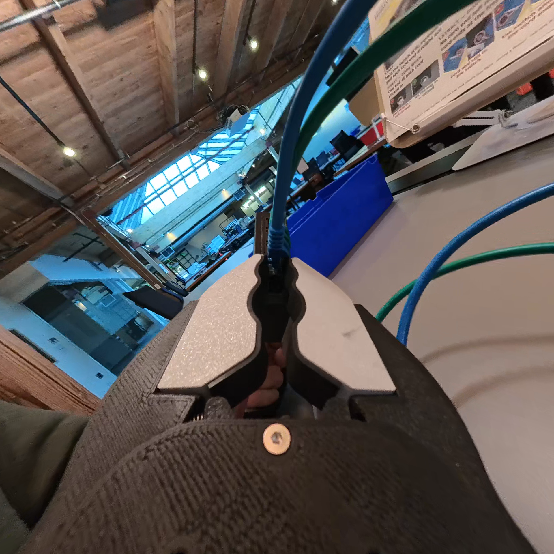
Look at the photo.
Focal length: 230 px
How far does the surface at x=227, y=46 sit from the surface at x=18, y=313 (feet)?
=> 19.0
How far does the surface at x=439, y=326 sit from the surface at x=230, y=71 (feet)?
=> 18.6
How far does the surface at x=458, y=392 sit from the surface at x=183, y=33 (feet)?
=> 16.4
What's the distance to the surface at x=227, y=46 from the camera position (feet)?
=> 12.9
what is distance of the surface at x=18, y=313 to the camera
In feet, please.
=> 13.2
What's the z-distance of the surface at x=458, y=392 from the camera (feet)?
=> 0.5
